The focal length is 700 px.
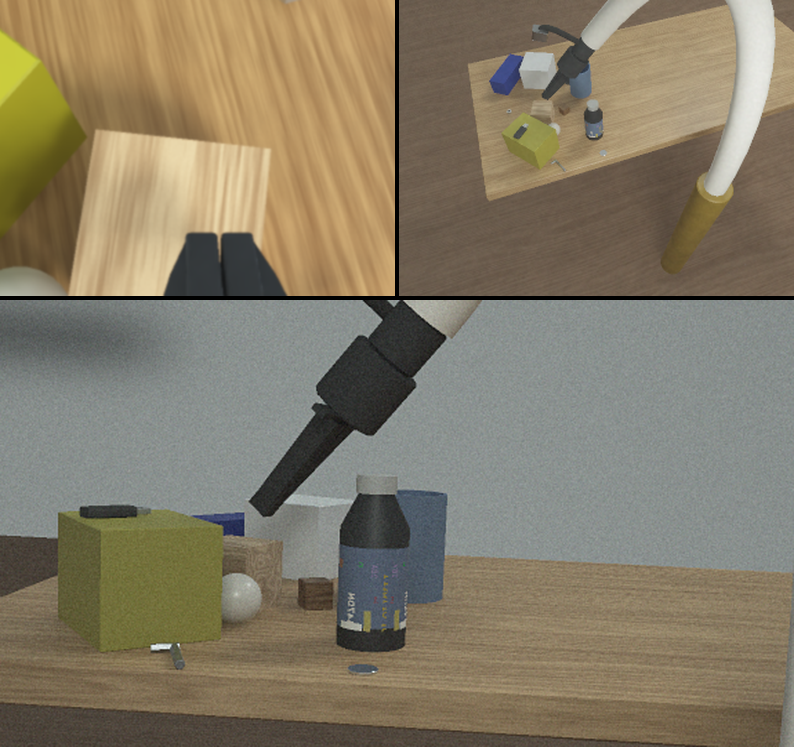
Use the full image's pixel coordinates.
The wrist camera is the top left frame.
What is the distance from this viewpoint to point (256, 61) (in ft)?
0.958

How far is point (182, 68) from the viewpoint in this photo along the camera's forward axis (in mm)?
292

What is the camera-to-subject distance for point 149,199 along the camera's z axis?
220 mm

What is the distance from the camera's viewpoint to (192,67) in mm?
292

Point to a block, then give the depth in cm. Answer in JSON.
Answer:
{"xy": [158, 215], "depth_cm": 21.9}

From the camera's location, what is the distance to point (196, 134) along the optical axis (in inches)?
11.19

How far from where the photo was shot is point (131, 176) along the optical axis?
0.222 m

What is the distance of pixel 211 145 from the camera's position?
224mm

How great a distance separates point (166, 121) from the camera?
0.937 ft
